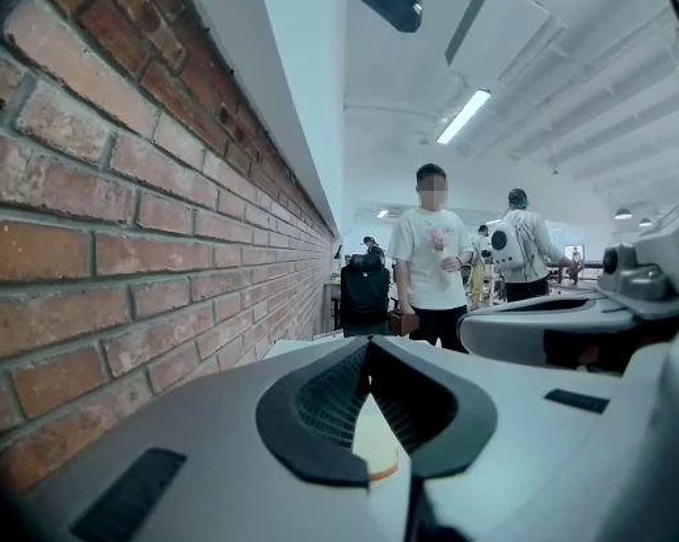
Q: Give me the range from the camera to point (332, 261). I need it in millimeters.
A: 3217 millimeters
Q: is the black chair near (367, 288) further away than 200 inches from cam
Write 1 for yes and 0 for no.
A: 0
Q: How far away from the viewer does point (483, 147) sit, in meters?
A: 2.723 meters
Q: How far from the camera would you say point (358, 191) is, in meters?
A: 3.218 meters
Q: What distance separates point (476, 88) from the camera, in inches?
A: 48.6 inches
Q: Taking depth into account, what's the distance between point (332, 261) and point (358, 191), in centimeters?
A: 129.0 centimeters
